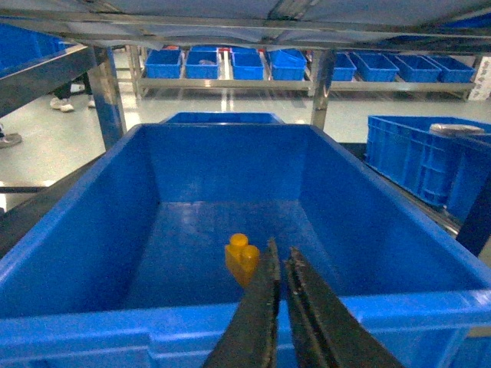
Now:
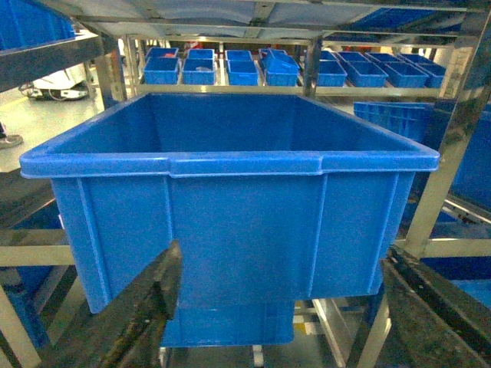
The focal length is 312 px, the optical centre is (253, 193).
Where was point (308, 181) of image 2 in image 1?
hidden
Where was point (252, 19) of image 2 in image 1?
[260, 39]
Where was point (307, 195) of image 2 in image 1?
hidden
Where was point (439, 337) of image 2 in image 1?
on the gripper
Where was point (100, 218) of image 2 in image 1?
out of view
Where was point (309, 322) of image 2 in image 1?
hidden
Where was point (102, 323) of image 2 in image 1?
on the gripper
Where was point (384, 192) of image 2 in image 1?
[437, 340]
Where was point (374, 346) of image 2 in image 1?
out of view
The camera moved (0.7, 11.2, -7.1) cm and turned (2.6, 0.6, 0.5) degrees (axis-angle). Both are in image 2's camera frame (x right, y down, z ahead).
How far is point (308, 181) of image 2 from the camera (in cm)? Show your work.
In image 1: hidden, so can't triangulate
Depth by eye ≈ 26.4 cm
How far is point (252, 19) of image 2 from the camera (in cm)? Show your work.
In image 1: (260, 39)
Lens distortion: small
Corrected for the turn = (260, 39) rotated by (-2.6, -0.6, -0.5) degrees = (255, 56)
Shift in y = 56 - 19 = 37 px
Pixels from centre = 56 - 193 = -137 px
Depth = (focal length * move down - pixels from centre * move ahead) / shift = (312 * 11.2 - (-137) * (-7.1)) / 37 = (3494.4 - 972.7) / 37 = 2521.7 / 37 = 68.2 cm
